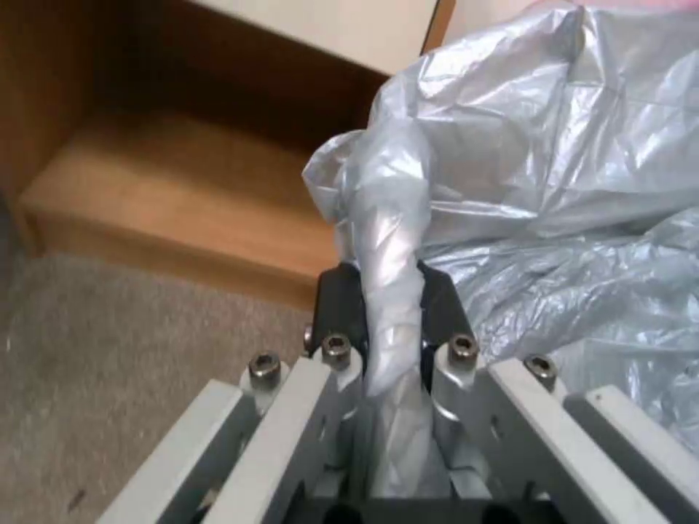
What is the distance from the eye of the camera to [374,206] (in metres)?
0.124

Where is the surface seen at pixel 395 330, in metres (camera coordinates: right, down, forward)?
(0.014, 0.015, 0.107)

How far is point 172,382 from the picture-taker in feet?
1.282

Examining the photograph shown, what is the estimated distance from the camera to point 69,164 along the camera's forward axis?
1.369 feet

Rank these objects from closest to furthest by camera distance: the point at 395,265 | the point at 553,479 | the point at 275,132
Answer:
1. the point at 553,479
2. the point at 395,265
3. the point at 275,132

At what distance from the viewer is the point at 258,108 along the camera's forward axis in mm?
588

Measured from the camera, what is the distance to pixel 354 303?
0.116 metres

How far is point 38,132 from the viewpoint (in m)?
0.387

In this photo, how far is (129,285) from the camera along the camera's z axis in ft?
1.425

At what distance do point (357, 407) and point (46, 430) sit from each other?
1.268 feet

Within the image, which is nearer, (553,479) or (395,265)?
(553,479)

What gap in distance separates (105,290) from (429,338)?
451mm

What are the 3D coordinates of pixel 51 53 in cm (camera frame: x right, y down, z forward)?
(-33.1, -17.4, 38.5)

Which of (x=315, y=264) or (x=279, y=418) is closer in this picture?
(x=279, y=418)

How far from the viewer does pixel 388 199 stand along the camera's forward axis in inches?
4.88

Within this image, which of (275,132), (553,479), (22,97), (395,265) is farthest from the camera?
(275,132)

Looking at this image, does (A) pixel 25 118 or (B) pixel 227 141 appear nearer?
(A) pixel 25 118

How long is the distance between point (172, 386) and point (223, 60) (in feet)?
1.336

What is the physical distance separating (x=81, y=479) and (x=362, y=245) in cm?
35.8

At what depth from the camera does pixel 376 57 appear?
287mm

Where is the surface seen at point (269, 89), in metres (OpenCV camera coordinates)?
(-0.141, -0.226, 0.615)

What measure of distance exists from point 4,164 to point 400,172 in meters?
0.435

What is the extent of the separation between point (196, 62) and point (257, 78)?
101mm
